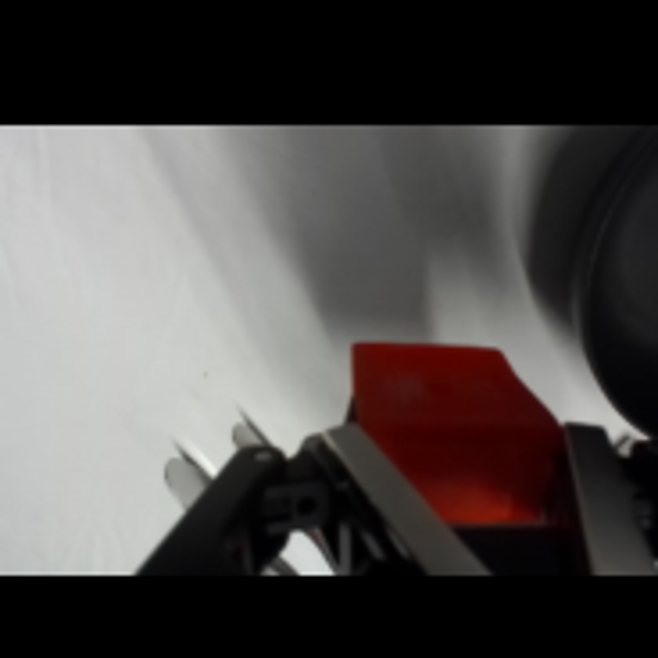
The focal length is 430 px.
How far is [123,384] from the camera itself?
26.7cm

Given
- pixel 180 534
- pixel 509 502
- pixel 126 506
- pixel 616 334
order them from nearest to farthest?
pixel 180 534 < pixel 509 502 < pixel 616 334 < pixel 126 506

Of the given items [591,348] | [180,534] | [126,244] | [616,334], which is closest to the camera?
[180,534]

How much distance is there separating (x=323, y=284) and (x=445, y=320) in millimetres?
69

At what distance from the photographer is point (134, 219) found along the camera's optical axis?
23.2 cm

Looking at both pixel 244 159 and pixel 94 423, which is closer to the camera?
pixel 244 159

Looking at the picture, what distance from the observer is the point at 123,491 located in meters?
0.296

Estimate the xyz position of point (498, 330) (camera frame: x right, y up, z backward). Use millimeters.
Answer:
(93, -1, -235)

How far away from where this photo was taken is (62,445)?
28.6 cm

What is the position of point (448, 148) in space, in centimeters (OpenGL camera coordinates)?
(5.6, 8.5, -20.7)

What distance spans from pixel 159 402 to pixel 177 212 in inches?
4.57

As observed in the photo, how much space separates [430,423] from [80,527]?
0.310m

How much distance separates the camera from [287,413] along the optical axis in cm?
26.4

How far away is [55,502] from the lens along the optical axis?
0.304 m

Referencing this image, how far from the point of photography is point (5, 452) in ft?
0.959

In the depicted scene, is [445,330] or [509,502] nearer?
[509,502]

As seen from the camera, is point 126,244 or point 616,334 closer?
point 616,334

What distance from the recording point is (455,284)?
0.228 metres

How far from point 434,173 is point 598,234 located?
0.083 meters

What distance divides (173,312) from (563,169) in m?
0.213

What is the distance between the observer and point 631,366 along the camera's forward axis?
0.677ft

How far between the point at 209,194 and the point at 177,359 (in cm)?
9.7

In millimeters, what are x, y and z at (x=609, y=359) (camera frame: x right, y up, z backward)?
(130, -14, -196)
